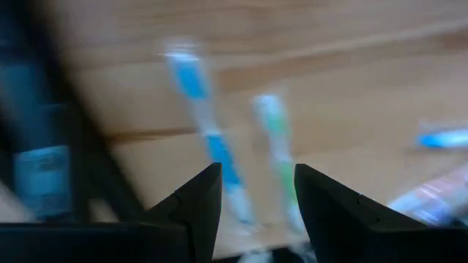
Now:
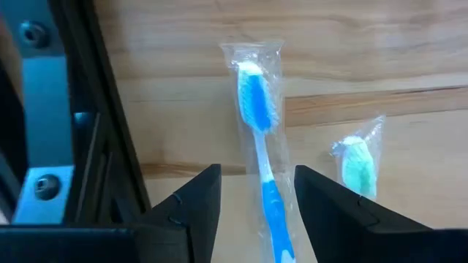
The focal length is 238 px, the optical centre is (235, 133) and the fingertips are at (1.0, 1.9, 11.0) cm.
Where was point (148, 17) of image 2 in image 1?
[86, 17]
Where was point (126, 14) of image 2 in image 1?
[66, 17]
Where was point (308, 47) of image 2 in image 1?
[224, 31]
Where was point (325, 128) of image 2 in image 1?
[247, 90]
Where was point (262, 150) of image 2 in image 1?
[204, 115]
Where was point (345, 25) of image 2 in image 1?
[251, 12]
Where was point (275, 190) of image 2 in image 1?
[222, 142]
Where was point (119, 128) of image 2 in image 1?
[84, 113]
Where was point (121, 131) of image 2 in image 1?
[86, 115]
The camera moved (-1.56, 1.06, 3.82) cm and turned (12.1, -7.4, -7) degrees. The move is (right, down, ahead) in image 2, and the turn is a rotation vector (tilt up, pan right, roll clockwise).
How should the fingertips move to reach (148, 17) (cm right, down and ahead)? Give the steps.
In image 1: (86, 17)
Lens distortion: small
With the camera's turn undone = (86, 17) rotated by (-12.1, 7.4, 7) degrees = (145, 66)
Shift in y = 66 − 17 = 49 px
Pixels from centre = 66 − 133 = -67 px
Depth = (focal length × move down − pixels from centre × move ahead) / shift = (238 × 1.06 − (-67) × 3.82) / 49 = (252.28 − (-255.94)) / 49 = 508.22 / 49 = 10.4 cm
Right of the camera = (x − centre x) × depth / focal length = (148 − 235) × 10.4 / 238 = -3.8 cm
Down from the camera = (y − centre y) × depth / focal length = (17 − 133) × 10.4 / 238 = -5.1 cm
Offset = (right, down, depth) − fingertips = (-3.8, -5.1, 10.4) − (1.0, 1.9, 11.0) = (-4.8, -7.0, -0.6) cm
Between the fingers? no
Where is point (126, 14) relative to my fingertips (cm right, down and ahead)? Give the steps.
In image 1: (66, 17)
Lens distortion: small
With the camera's turn undone = (66, 17) rotated by (-12.1, 7.4, 7) degrees = (129, 65)
Shift in y = 65 − 14 = 51 px
Pixels from centre = 65 − 133 = -68 px
Depth = (focal length × move down − pixels from centre × move ahead) / shift = (238 × 1.06 − (-68) × 3.82) / 51 = (252.28 − (-259.76)) / 51 = 512.04 / 51 = 10.0 cm
Right of the camera ≈ -4.7 cm
Down from the camera ≈ -5.1 cm
Offset = (right, down, depth) − fingertips = (-4.7, -5.1, 10.0) − (1.0, 1.9, 11.0) = (-5.7, -7.0, -1.0) cm
Between the fingers? no
